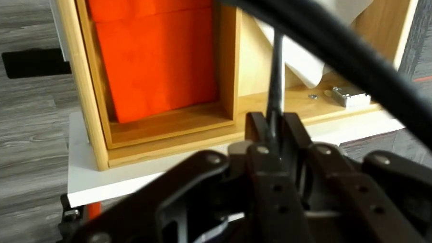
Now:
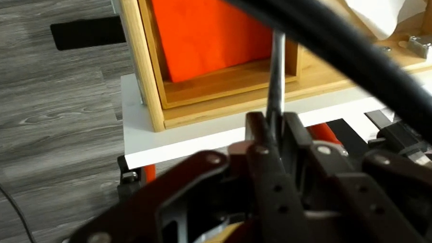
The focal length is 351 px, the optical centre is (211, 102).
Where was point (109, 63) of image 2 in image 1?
[62, 92]
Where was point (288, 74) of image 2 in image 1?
[226, 118]
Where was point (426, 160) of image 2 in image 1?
hidden
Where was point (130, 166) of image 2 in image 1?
[72, 204]
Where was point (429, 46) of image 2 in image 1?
[348, 96]
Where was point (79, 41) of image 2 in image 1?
[32, 70]
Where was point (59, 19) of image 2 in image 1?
[12, 47]
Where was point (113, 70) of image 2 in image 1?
[66, 99]
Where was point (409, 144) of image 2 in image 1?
hidden
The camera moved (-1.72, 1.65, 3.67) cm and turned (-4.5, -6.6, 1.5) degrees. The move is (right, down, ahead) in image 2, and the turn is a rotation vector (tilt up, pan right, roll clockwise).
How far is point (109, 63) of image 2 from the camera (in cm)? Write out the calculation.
Same point in image 1: (62, 92)
Lens distortion: small
With the camera's turn undone = (62, 92) rotated by (4.5, 6.6, -1.5) degrees = (107, 68)
Shift in y = 68 - 63 = 5 px, too small to triangulate
Estimated depth ≈ 118.6 cm
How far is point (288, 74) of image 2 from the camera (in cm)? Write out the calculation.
Same point in image 1: (226, 118)
Lens distortion: small
With the camera's turn undone = (226, 118) rotated by (4.5, 6.6, -1.5) degrees = (267, 89)
Shift in x = 267 - 288 = -21 px
Pixels from centre = 267 - 211 = 56 px
Depth = (focal length * move right - pixels from centre * move ahead) / shift = (351 * (-1.72) - 56 * 3.67) / (-21) = (-603.72 - 205.52) / (-21) = -809.24 / (-21) = 38.5 cm
